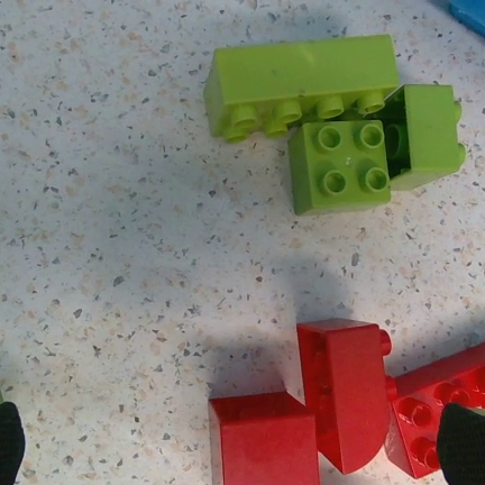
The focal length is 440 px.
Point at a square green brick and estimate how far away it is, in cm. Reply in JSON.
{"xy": [338, 157], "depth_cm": 16.0}
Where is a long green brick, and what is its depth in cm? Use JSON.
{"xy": [273, 87], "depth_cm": 14.4}
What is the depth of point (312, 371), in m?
0.160
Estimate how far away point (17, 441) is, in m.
0.092
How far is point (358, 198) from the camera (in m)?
0.159
